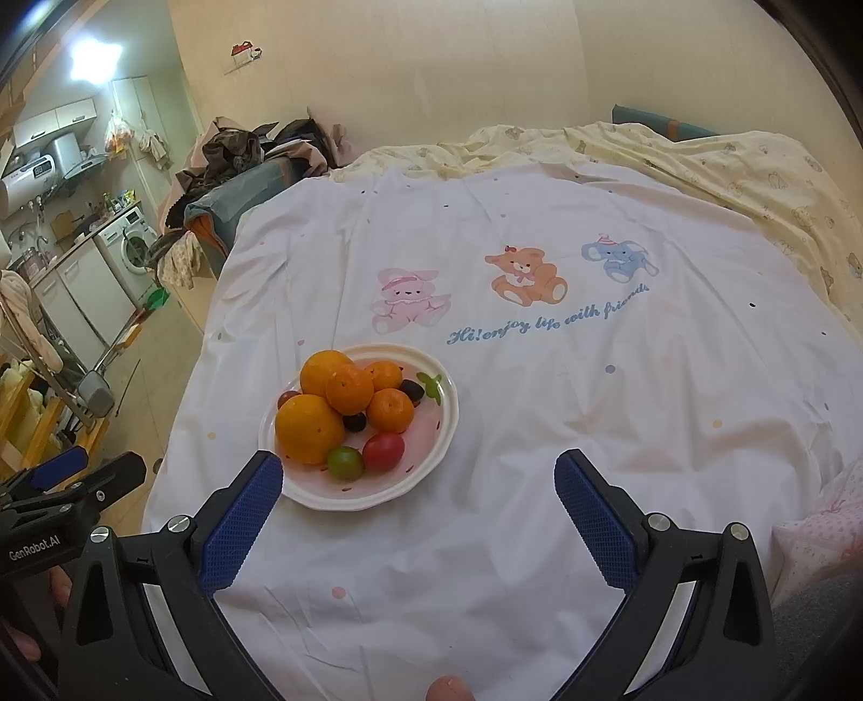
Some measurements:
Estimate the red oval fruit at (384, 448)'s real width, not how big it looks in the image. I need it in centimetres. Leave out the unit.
3.7
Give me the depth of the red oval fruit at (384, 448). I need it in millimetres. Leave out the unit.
270
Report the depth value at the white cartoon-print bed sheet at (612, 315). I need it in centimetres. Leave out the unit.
34.5
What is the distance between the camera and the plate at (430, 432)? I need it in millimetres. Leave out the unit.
293
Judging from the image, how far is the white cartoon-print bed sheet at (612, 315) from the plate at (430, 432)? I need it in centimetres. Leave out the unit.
25.6
